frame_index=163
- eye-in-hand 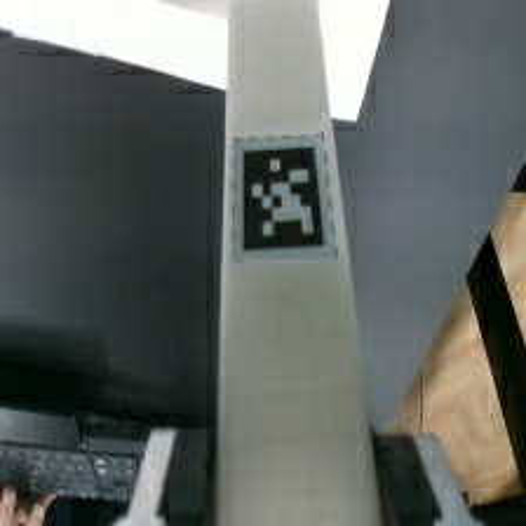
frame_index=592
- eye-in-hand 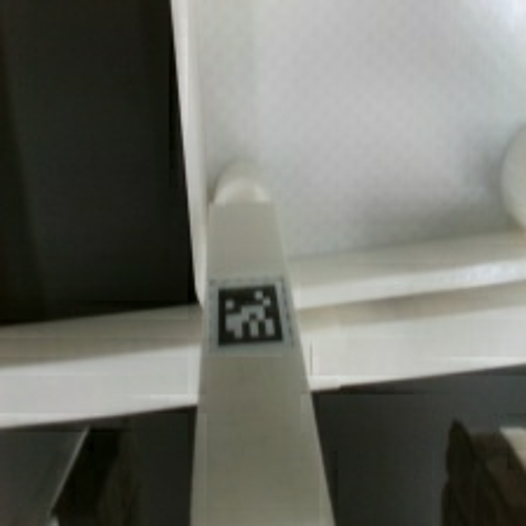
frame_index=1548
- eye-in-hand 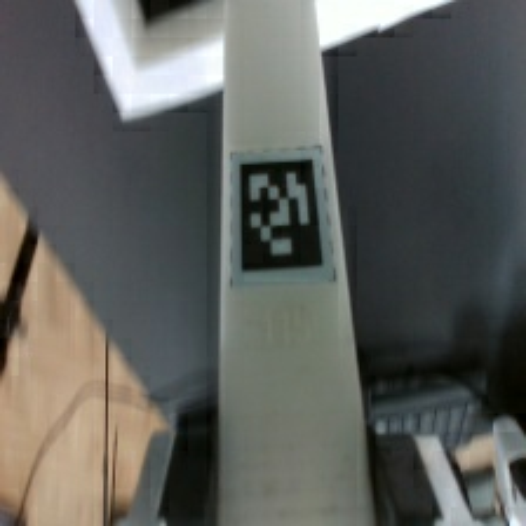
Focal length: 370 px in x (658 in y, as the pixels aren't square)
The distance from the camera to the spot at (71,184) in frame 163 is 31.6 cm.
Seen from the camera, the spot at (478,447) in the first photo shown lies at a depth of 230.6 cm.
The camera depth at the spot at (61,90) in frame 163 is 27.7 cm.
